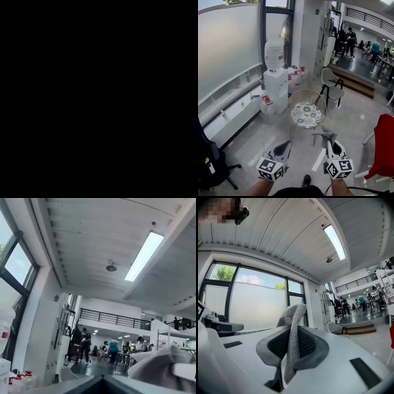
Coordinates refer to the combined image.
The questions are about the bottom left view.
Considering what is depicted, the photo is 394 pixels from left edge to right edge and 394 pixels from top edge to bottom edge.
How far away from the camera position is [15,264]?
6.066 ft

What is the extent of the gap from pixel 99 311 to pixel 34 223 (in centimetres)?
311.9

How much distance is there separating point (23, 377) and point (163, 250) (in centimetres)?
287.7

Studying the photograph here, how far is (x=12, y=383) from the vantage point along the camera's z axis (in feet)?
3.59

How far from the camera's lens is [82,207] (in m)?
1.54

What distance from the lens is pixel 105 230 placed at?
6.073 ft

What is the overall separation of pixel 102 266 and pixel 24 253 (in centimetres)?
160.9

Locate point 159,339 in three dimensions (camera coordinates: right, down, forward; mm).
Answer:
(1972, 1356, 3404)

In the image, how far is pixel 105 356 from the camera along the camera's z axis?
3.81m

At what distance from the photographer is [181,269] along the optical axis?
2181 millimetres

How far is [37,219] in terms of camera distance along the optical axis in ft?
5.21

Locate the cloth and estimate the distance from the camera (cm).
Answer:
(162,370), 19.1 cm

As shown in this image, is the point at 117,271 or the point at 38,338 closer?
the point at 38,338

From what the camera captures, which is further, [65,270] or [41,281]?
[65,270]

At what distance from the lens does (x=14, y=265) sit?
183.4cm

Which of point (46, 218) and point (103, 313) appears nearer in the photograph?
point (46, 218)

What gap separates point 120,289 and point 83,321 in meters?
1.60

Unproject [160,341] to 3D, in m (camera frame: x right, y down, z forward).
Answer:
(2.005, 1.391, 3.347)
